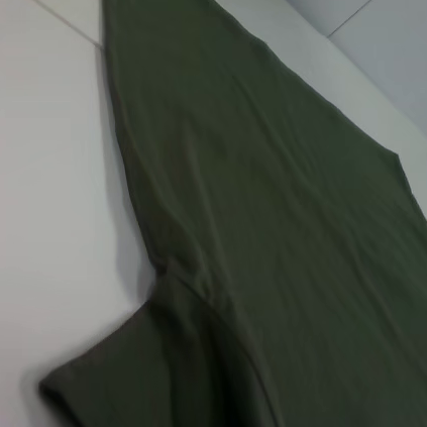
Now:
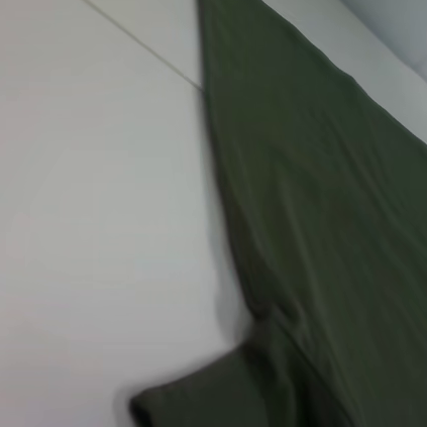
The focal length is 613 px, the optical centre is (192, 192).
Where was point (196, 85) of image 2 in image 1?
[96, 42]
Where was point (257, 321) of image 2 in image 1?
[159, 276]
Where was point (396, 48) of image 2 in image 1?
[309, 16]
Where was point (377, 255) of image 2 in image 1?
[285, 212]
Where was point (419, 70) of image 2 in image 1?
[332, 37]
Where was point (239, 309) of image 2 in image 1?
[141, 264]
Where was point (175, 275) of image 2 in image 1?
[70, 231]
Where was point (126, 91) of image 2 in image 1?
[17, 47]
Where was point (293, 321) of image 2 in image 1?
[194, 272]
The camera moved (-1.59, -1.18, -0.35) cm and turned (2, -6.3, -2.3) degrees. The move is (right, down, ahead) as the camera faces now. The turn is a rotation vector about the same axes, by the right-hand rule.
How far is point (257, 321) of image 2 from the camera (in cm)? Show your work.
Same point in image 1: (159, 276)
Lens distortion: small
With the camera's turn undone = (159, 276) rotated by (-2, 6.3, 2.3) degrees = (223, 298)
Shift in x = 223 - 257 = -34 px
Pixels from centre = 223 - 192 = 31 px
Depth = (focal length · move right - pixels from centre · move ahead) / shift = (613 · (-1.59) - 31 · (-0.35)) / (-34) = (-974.67 - (-10.85)) / (-34) = -963.82 / (-34) = 28.3 cm
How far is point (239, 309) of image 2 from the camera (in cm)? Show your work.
Same point in image 1: (141, 264)
Lens distortion: small
With the camera's turn undone = (141, 264) rotated by (-2, 6.3, 2.3) degrees = (205, 285)
Shift in x = 205 - 239 = -34 px
Pixels from centre = 205 - 192 = 13 px
Depth = (focal length · move right - pixels from centre · move ahead) / shift = (613 · (-1.59) - 13 · (-0.35)) / (-34) = (-974.67 - (-4.55)) / (-34) = -970.12 / (-34) = 28.5 cm
